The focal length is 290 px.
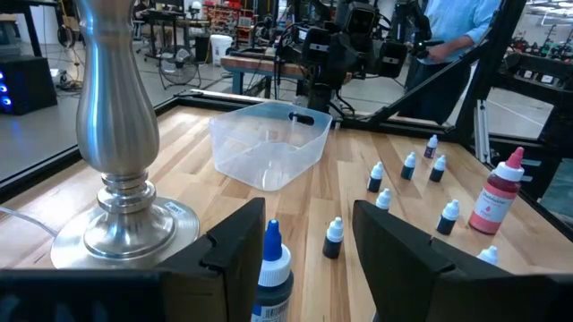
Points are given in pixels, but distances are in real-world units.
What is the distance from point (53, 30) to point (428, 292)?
5191 millimetres

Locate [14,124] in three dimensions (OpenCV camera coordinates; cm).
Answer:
(-249.7, -35.8, 261.3)

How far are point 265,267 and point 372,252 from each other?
0.348 ft

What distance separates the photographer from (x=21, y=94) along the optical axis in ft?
9.354

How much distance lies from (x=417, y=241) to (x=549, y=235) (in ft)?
1.585

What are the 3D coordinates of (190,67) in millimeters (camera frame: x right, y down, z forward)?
(-1611, -1579, 4721)

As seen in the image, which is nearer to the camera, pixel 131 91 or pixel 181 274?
pixel 181 274

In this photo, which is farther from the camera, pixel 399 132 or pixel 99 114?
pixel 399 132

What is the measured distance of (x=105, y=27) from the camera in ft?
0.639

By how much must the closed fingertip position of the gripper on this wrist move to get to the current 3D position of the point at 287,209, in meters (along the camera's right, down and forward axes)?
(-0.011, 0.044, 0.293)

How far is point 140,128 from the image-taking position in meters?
0.230

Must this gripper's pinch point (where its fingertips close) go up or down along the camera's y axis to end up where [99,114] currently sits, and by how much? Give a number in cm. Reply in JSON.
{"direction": "up", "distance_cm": 5.6}

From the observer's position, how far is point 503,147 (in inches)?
29.01

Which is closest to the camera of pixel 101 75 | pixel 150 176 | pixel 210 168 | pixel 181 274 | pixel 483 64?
pixel 181 274

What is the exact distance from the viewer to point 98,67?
20.3cm

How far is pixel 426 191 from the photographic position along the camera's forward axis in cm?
48.8

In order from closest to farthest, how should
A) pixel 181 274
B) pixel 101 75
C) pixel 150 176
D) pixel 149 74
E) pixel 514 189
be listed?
pixel 181 274
pixel 101 75
pixel 514 189
pixel 150 176
pixel 149 74

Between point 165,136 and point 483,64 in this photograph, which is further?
point 483,64

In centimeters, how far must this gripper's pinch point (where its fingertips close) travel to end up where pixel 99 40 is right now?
19.4

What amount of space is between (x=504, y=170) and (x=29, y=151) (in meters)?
2.910

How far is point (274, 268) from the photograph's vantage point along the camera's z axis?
0.181m

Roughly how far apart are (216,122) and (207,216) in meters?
0.155

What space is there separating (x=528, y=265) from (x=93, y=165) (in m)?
0.478

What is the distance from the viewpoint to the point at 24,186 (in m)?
0.375

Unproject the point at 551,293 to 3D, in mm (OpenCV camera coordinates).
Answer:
(34, 17, 37)

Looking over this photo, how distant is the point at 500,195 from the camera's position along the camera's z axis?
37.1 centimetres

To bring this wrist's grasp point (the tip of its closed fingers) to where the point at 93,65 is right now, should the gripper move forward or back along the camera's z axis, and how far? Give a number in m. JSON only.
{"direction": "forward", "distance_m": 0.093}
